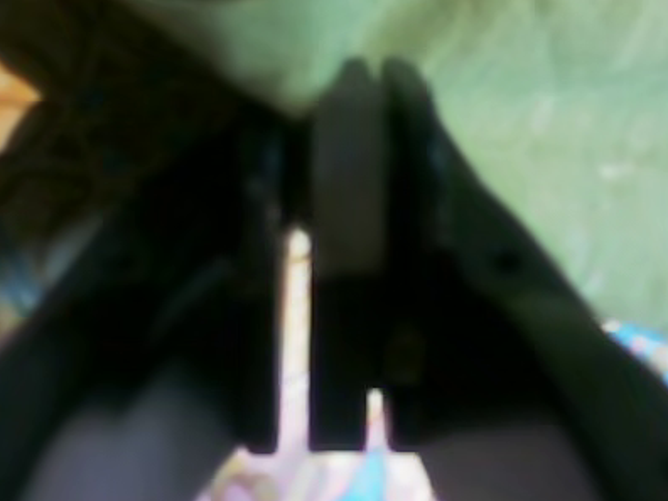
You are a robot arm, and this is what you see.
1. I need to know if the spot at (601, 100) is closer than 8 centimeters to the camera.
Nope.
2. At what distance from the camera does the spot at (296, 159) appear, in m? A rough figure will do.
0.10 meters.
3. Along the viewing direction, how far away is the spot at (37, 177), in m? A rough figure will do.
0.11 meters.
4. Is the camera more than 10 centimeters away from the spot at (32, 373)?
Nope.
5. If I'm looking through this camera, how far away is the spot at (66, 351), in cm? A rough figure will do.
8 centimeters.
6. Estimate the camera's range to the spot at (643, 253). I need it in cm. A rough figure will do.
16 centimeters.
